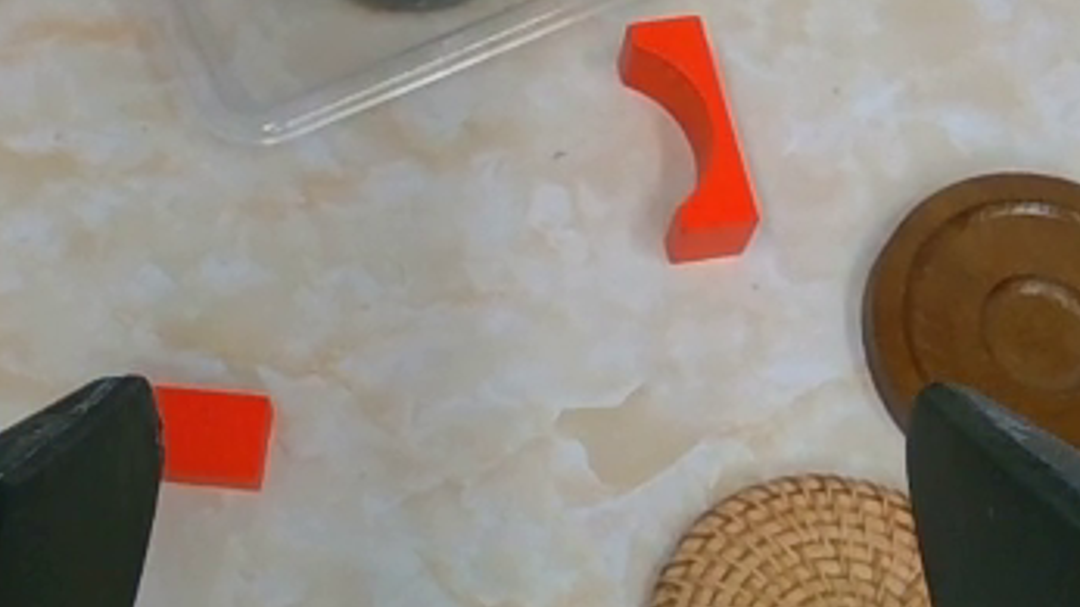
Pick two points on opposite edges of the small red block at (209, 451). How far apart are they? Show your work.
True size ≈ 2.9 cm
Edge pixels: (205, 488), (217, 386)
Size in the image = √((217 − 205)² + (488 − 386)²) = 103 px
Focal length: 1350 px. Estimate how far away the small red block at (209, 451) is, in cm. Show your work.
Depth = focal length × true size / size in the image = 1350 × 2.9 / 103 = 38.0 cm
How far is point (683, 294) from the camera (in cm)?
42.2
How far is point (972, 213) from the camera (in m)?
0.431
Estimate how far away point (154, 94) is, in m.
0.440
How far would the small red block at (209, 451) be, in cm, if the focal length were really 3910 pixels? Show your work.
Depth = focal length × true size / size in the image = 3910 × 2.9 / 103 = 110.1 cm
